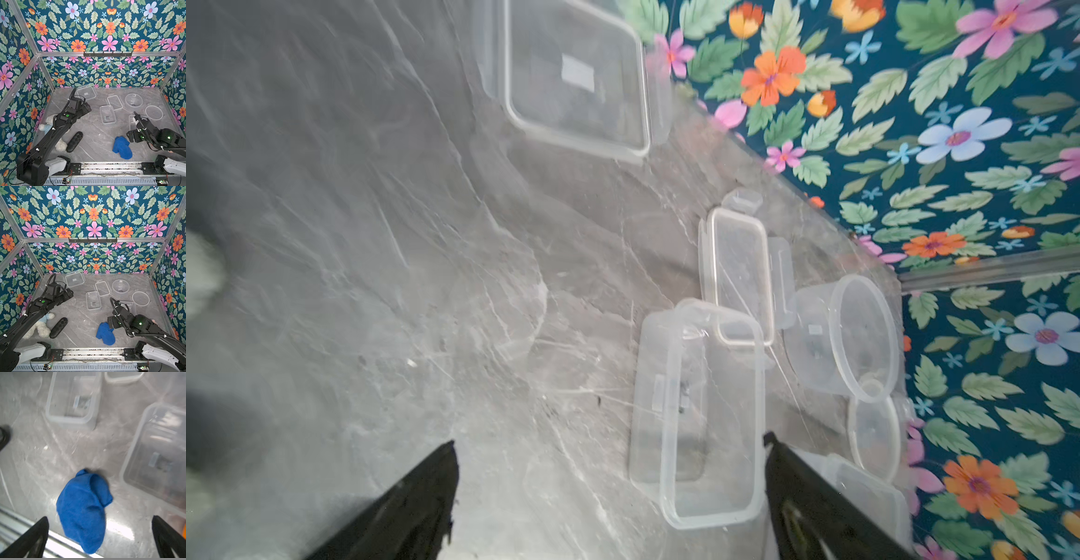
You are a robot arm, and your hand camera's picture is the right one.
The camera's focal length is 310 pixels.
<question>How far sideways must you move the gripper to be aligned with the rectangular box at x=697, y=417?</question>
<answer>Right 9.0 cm.</answer>
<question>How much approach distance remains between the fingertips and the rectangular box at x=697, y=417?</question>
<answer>About 18.9 cm.</answer>
